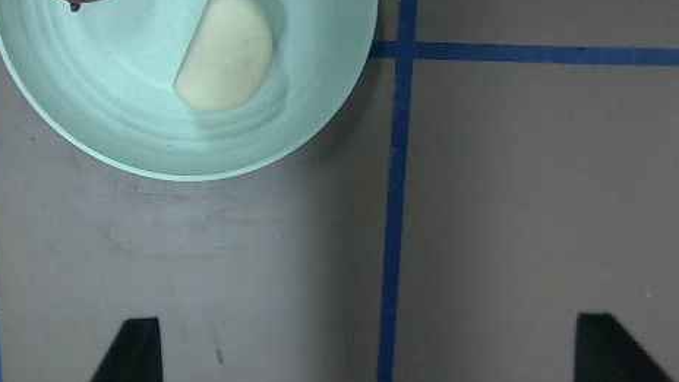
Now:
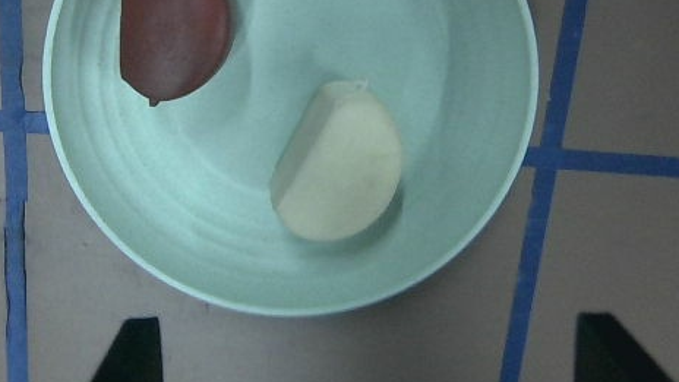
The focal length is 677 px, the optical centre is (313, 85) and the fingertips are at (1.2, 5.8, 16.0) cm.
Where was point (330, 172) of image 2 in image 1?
[213, 53]
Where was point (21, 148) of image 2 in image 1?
out of view
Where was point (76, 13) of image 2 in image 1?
out of view
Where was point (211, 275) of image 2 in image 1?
[136, 154]
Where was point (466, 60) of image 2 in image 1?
out of view
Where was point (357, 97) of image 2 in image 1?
out of view
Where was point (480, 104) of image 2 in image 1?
[340, 4]
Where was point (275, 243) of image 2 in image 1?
[186, 128]
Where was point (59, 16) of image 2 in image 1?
out of view
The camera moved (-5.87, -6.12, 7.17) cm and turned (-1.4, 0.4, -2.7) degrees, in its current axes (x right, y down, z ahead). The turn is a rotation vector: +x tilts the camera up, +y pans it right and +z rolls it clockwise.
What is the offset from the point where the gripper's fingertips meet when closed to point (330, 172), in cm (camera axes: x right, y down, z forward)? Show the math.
Same point in image 1: (213, 53)
Lens distortion: small
Corrected for the turn = (213, 53) rotated by (1.4, -0.4, 2.7) degrees = (210, 32)
Parallax in y = 32 − 172 = -140 px
Pixels from centre = 32 − 85 = -53 px
Depth = (focal length × move down − pixels from centre × move ahead) ÷ parallax = (677 × (-6.12) − (-53) × 7.17) ÷ (-140) = (-4143.24 − (-380.01)) ÷ (-140) = -3763.23 ÷ (-140) = 26.9 cm
Right of the camera = (x − centre x) × depth ÷ focal length = (330 − 313) × 26.9 ÷ 677 = 0.7 cm
Down from the camera = (y − centre y) × depth ÷ focal length = (172 − 85) × 26.9 ÷ 677 = 3.5 cm
Offset = (right, down, depth) − fingertips = (0.7, 3.5, 26.9) − (1.2, 5.8, 16.0) = (-0.5, -2.3, 10.9) cm
Is that point where the fingertips would close? no
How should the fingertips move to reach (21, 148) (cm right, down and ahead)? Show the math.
Same point in image 1: out of view, so can't triangulate
Estimated depth ≈ 30.5 cm
Right of the camera = (x − centre x) × depth ÷ focal length = (21 − 313) × 30.5 ÷ 677 = -13.2 cm
Down from the camera = (y − centre y) × depth ÷ focal length = (148 − 85) × 30.5 ÷ 677 = 2.8 cm
Offset = (right, down, depth) − fingertips = (-13.2, 2.8, 30.5) − (1.2, 5.8, 16.0) = (-14.4, -3.0, 14.5) cm
Is that point where the fingertips would close? no
